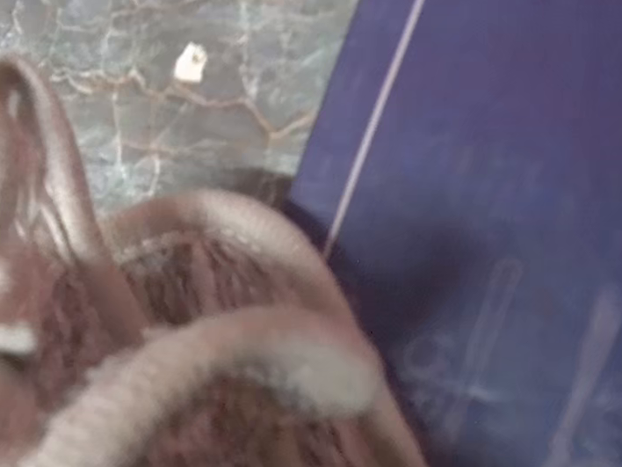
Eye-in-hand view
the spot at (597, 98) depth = 9.7 centimeters.
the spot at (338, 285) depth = 9.9 centimeters.
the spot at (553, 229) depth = 9.5 centimeters.
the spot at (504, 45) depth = 10.1 centimeters.
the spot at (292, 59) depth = 11.8 centimeters.
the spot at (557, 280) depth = 9.4 centimeters.
